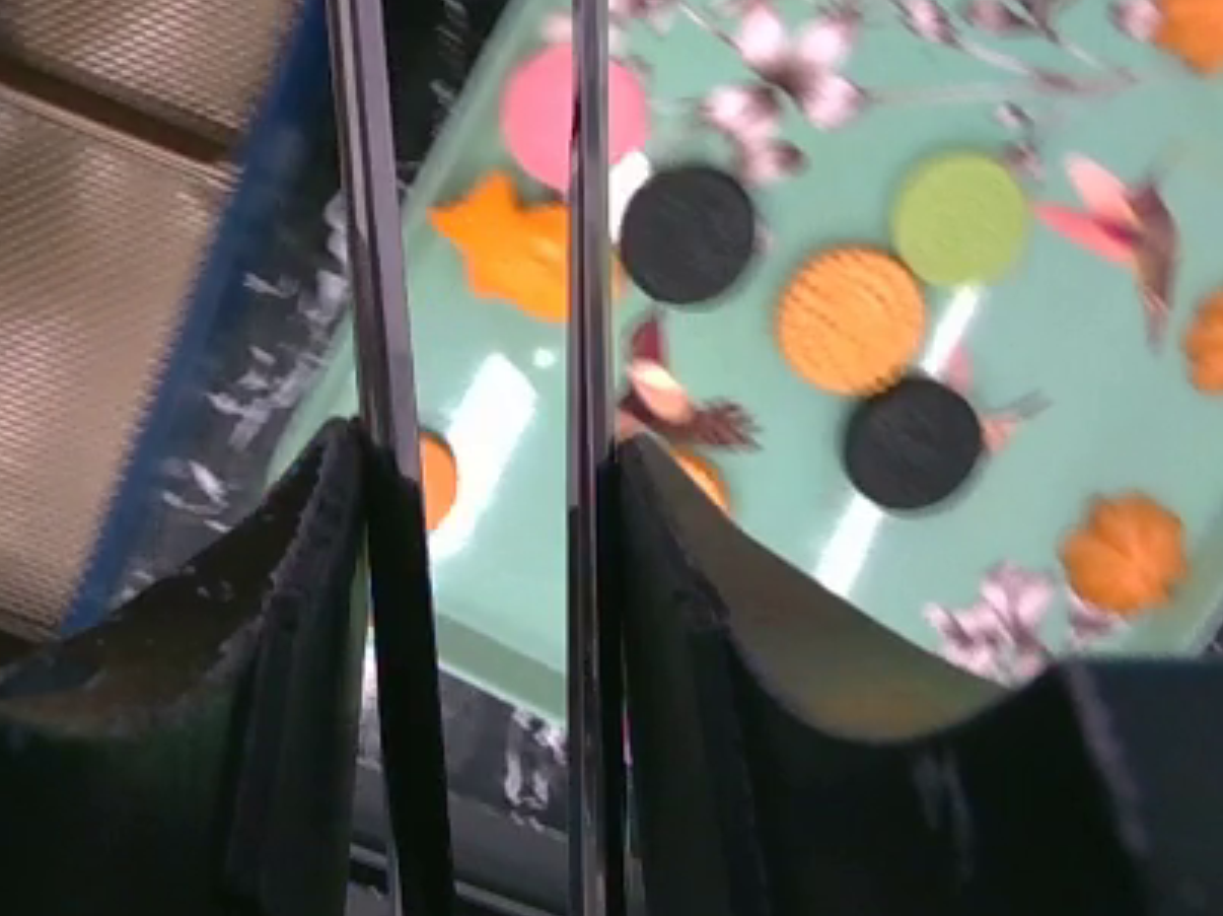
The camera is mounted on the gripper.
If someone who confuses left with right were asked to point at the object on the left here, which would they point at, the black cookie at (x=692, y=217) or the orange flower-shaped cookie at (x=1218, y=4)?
the orange flower-shaped cookie
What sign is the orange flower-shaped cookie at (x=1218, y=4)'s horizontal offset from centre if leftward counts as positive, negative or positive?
negative
